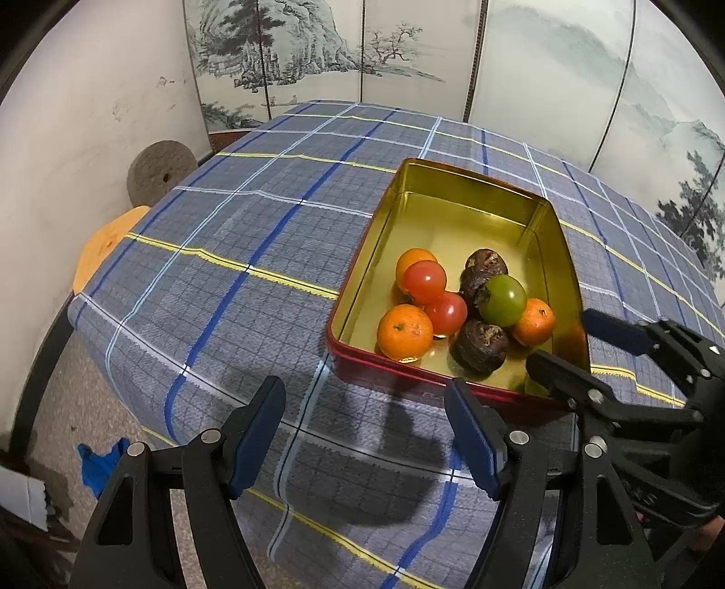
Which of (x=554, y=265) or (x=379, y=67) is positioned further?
(x=379, y=67)

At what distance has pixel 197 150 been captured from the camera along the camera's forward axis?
130.3 centimetres

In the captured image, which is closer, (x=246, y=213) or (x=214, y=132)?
(x=246, y=213)

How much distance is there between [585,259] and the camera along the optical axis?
0.881 ft

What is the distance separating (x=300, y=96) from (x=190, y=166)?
0.753 meters

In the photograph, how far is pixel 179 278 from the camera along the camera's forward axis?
9.20 inches

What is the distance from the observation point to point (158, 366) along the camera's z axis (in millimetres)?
182

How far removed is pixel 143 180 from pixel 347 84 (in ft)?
3.620

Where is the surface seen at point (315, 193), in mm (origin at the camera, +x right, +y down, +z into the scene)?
(-57, -135, 310)

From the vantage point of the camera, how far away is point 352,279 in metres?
0.180

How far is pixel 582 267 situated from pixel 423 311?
0.811 ft

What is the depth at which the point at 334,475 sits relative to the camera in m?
0.149

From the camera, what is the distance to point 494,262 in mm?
214

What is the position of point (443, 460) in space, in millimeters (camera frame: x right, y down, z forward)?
(52, 99, 155)

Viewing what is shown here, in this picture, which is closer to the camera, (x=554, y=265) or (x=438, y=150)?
(x=554, y=265)

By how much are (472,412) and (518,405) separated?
7.8 cm

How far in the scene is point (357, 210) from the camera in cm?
29.1
